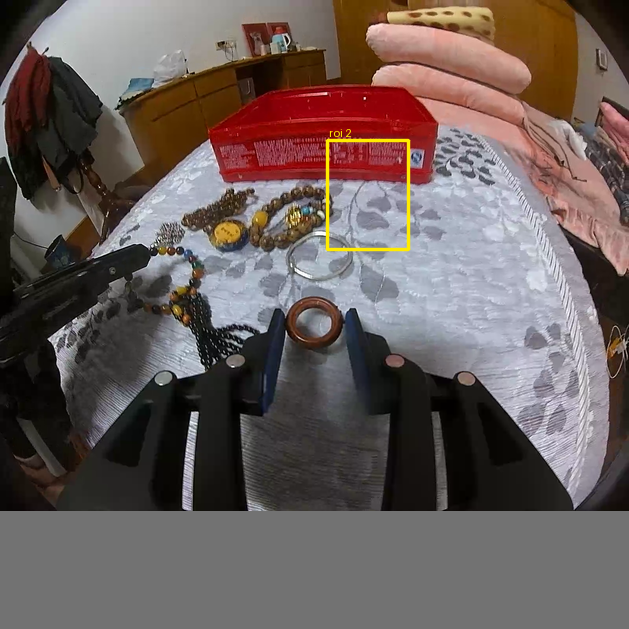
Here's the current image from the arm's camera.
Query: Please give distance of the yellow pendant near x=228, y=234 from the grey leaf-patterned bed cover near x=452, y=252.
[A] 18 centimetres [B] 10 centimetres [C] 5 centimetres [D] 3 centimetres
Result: A
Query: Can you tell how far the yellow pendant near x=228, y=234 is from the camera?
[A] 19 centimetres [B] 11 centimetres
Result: A
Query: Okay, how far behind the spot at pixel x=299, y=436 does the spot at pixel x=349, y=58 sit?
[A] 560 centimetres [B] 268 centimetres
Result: B
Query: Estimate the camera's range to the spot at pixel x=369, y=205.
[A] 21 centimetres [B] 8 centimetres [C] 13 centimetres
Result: A
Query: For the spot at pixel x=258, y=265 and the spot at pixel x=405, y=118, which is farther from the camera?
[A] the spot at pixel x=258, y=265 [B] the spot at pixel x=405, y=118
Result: B
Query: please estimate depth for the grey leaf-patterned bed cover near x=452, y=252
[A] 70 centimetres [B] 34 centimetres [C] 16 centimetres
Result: C
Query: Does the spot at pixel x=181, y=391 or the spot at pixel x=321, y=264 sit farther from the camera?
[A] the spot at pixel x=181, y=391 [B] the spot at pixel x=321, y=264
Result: B
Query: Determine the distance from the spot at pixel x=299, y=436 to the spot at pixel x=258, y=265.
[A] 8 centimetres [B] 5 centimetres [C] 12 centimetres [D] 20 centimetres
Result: C
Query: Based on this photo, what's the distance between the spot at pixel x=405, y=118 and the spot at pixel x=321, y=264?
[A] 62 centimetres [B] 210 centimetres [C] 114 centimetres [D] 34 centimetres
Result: D
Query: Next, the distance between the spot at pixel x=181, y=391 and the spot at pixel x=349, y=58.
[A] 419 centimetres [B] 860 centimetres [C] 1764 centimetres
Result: A
